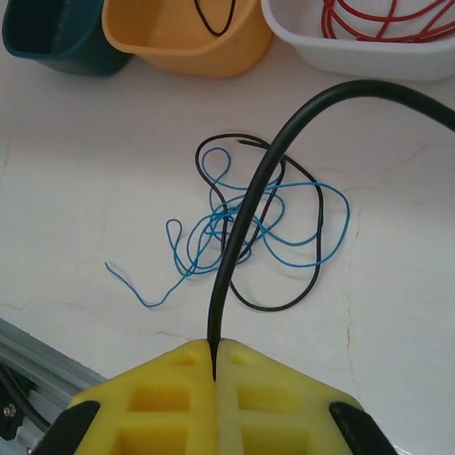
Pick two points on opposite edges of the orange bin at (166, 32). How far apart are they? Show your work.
Physical size ~ 14.8 cm
Opposite edges: (107, 38), (271, 38)
Apparent size = 271 - 107 = 164 px
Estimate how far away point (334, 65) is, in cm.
27.4
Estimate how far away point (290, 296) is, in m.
0.29
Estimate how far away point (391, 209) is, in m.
0.27
